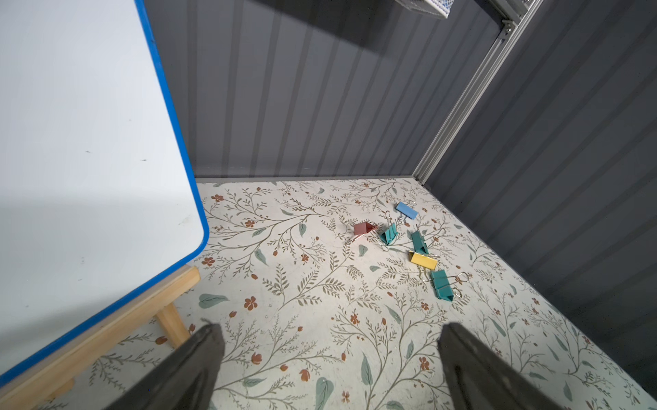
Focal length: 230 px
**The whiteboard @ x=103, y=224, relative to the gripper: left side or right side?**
left

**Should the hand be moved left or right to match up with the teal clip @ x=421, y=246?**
right

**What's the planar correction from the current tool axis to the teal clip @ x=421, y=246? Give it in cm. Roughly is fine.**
right by 19 / down by 20

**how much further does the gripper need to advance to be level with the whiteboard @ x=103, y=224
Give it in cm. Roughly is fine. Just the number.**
7

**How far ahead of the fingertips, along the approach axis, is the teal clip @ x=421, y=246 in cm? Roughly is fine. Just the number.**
33

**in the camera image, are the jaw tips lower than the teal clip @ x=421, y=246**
yes

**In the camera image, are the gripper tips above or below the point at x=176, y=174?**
below

